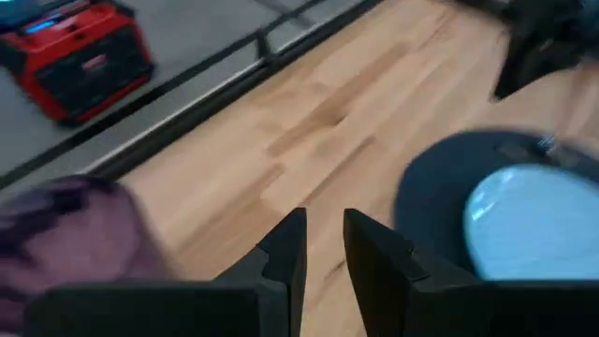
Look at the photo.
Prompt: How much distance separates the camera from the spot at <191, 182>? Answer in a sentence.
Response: In camera coordinates, the spot at <191, 182> has a depth of 37.9 centimeters.

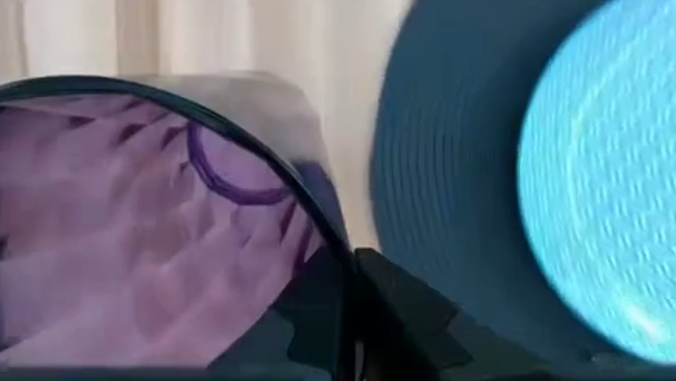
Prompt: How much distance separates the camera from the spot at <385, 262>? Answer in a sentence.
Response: In camera coordinates, the spot at <385, 262> has a depth of 9.7 centimeters.

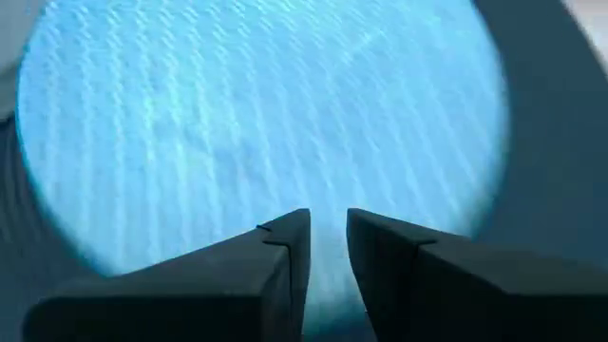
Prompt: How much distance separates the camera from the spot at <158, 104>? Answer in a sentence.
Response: In camera coordinates, the spot at <158, 104> has a depth of 14.4 centimeters.

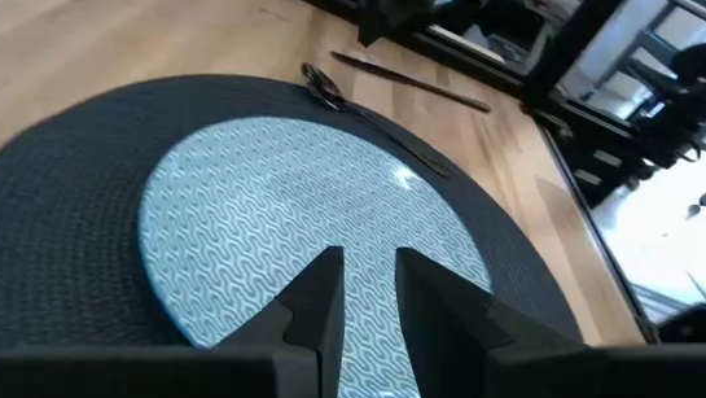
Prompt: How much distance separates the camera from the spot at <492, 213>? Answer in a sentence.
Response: In camera coordinates, the spot at <492, 213> has a depth of 37.9 centimeters.

